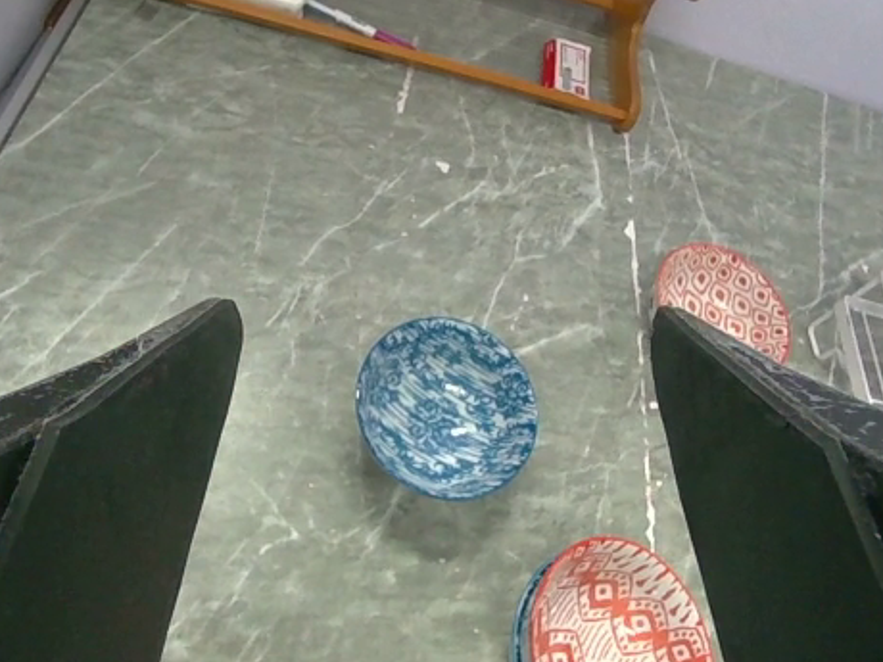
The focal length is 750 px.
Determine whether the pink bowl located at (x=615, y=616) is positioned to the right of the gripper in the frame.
Yes
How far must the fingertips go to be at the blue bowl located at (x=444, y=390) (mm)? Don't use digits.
Three hundred eighty-three millimetres
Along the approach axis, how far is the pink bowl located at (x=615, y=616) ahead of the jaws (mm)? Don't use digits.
Twenty-nine millimetres
